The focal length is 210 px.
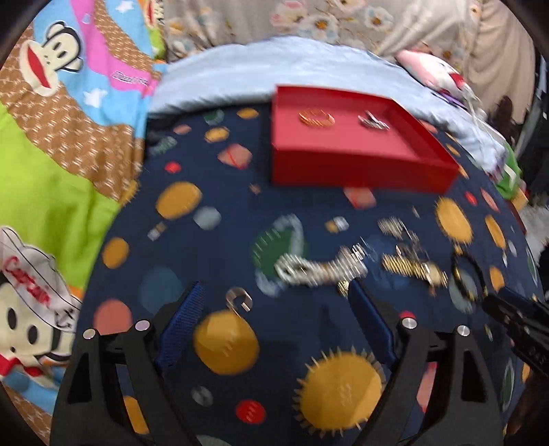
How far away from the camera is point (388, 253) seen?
17.5cm

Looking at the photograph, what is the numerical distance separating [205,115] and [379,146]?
32.2 cm

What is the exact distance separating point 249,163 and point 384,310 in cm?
22.2

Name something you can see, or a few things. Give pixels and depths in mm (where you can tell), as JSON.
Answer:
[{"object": "gold watch", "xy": [411, 268], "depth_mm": 164}, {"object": "red tray", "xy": [360, 168], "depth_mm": 200}, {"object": "silver chain bracelet", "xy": [318, 269]}, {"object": "bright cartoon monkey blanket", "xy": [61, 113]}, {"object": "small silver hook", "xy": [239, 298], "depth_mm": 153}, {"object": "gold bangle", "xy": [316, 118]}]

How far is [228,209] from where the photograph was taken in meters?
0.207

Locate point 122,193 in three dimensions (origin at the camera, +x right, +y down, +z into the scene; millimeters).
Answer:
(-237, -46, 265)

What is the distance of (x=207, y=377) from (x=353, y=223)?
0.601 ft

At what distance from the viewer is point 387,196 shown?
0.218 m

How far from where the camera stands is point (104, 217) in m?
0.237

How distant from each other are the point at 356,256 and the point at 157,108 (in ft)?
1.430

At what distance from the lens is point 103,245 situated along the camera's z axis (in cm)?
17.9

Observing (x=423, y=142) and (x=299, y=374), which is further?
(x=423, y=142)

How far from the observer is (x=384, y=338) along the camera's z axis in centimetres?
6.7

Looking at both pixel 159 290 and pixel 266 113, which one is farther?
pixel 266 113

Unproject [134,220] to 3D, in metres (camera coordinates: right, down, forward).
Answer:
(-0.158, -0.003, 0.201)

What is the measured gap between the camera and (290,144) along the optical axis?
279mm

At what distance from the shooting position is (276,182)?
0.721 feet

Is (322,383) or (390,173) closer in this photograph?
(322,383)
